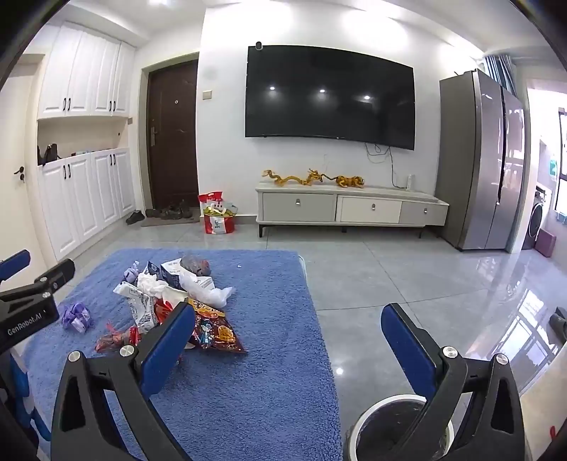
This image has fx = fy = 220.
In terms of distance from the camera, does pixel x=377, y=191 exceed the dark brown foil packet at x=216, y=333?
yes
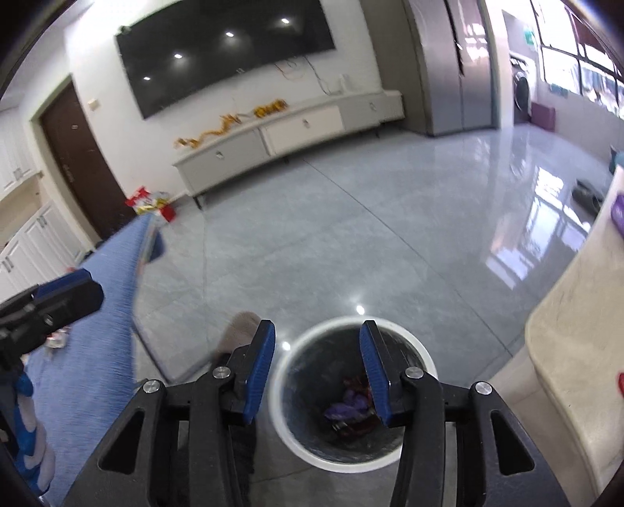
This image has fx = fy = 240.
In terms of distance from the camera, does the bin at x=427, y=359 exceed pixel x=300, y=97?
no
